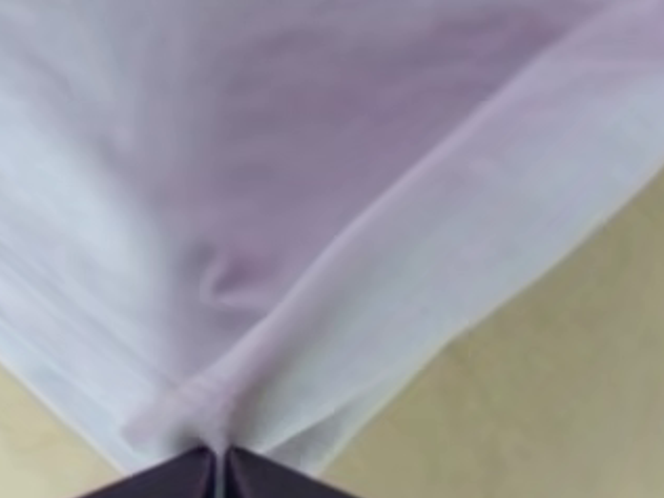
How far into the scene is the surface at <566, 362>, counting from the camera?
[A] 18.2 centimetres [B] 12.9 centimetres [C] 9.2 centimetres [D] 25.6 centimetres
[D] 25.6 centimetres

Depth reading at the surface at <372, 34>?
[A] 12.7 centimetres [B] 23.8 centimetres [C] 44.8 centimetres
[B] 23.8 centimetres

Camera-wise, the surface at <78, 301> or the surface at <433, 118>, which is closer?
[A] the surface at <78, 301> [B] the surface at <433, 118>
[A] the surface at <78, 301>

how far the surface at <372, 34> from the surface at <78, 301>
[A] 7.7 centimetres [B] 12.9 centimetres
[B] 12.9 centimetres

Measure the straight-line distance from the surface at <7, 496> to the surface at <566, 362>.
[A] 19.6 centimetres [B] 42.6 centimetres
[A] 19.6 centimetres

Does the surface at <438, 423> fall at a range of less than 10 centimetres from the camera?
[A] Yes [B] No
[B] No

How far into the scene is the surface at <7, 496>, counting from the camera?
[A] 19.5 centimetres [B] 8.1 centimetres [C] 5.2 centimetres [D] 12.5 centimetres
[A] 19.5 centimetres

